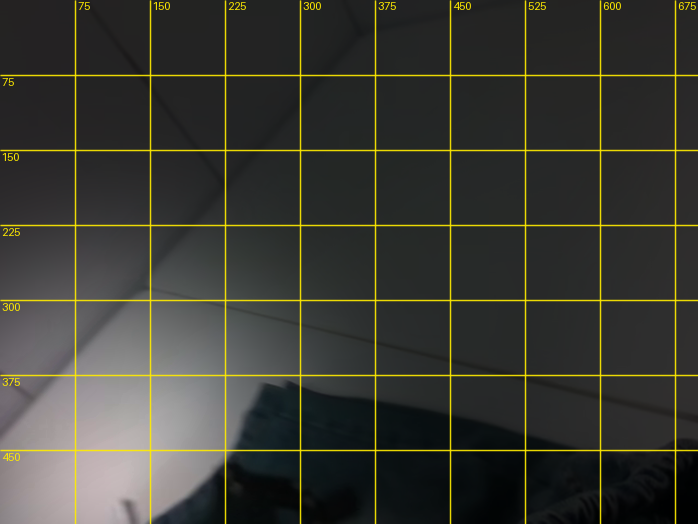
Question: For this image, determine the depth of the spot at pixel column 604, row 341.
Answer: ~18.9 in.

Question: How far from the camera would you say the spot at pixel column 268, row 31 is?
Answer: ~38.9 in.

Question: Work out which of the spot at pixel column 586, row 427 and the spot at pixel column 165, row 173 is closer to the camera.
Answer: The spot at pixel column 586, row 427.

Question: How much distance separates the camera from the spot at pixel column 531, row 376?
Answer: ~19.3 in.

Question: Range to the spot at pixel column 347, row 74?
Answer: ~41.8 in.

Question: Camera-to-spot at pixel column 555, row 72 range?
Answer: ~29.8 in.

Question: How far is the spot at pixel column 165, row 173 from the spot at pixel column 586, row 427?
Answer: ~26.3 in.

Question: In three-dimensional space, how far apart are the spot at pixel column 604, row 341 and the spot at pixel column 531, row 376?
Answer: ~2.3 in.

